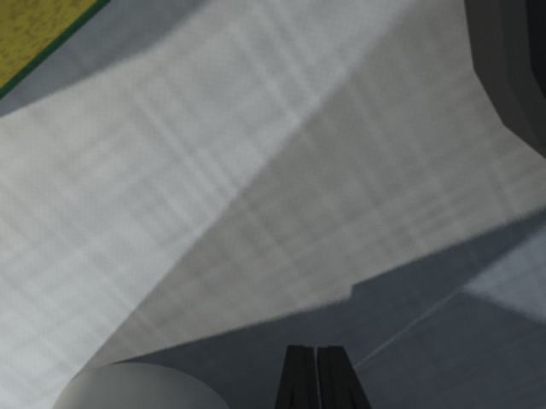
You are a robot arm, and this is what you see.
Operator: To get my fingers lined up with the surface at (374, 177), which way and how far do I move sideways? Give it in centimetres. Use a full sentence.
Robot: To line the gripper up with the surface at (374, 177), it needs to move 1.2 centimetres right.
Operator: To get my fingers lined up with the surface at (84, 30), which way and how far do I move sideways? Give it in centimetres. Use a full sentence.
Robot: To line the gripper up with the surface at (84, 30), it needs to move 4.5 centimetres left.
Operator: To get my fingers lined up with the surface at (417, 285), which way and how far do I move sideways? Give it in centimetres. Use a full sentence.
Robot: To line the gripper up with the surface at (417, 285), it needs to move 2.6 centimetres right.
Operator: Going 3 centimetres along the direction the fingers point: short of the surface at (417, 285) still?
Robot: No.
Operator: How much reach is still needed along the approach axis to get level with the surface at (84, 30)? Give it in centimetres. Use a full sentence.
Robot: The approach-axis offset between the TCP and the surface at (84, 30) is 1.4 centimetres.
